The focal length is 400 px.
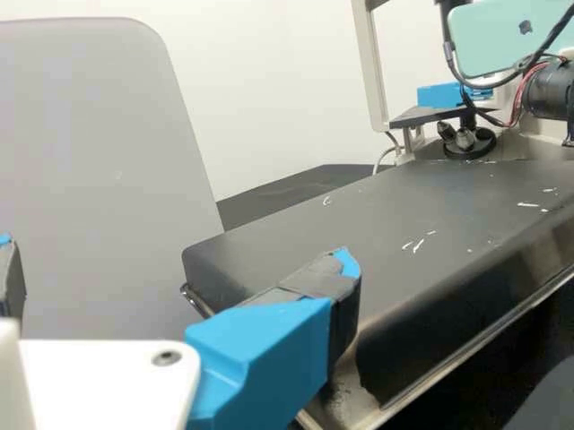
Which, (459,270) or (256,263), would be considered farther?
(256,263)

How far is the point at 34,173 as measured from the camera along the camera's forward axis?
382 millimetres

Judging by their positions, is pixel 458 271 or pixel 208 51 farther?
pixel 208 51

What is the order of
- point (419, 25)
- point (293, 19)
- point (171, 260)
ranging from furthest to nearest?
1. point (293, 19)
2. point (419, 25)
3. point (171, 260)

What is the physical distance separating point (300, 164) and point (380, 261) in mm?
1139

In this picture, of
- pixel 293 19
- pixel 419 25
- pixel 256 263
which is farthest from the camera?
pixel 293 19

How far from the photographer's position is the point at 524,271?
0.28 meters

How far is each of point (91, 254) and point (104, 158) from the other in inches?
3.94

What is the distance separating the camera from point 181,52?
1.14m

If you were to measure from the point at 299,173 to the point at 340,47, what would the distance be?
0.41m

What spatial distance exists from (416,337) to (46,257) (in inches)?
13.67

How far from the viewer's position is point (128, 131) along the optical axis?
427 mm

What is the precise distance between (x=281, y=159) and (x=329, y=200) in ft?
2.99

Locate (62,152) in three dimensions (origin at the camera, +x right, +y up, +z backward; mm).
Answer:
(-216, 62, -394)

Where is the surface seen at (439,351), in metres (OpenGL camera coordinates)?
(0.088, -0.077, -0.230)

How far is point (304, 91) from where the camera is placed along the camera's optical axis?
53.83 inches

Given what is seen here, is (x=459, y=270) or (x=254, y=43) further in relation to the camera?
(x=254, y=43)

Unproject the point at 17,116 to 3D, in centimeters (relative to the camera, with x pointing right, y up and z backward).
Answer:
(-24.4, 9.1, -37.2)

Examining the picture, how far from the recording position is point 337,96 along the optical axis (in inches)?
50.22

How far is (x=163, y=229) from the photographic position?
0.45m

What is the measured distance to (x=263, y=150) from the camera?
131.9 cm

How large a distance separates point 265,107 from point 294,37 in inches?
9.77

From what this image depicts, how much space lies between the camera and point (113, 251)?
0.42 metres
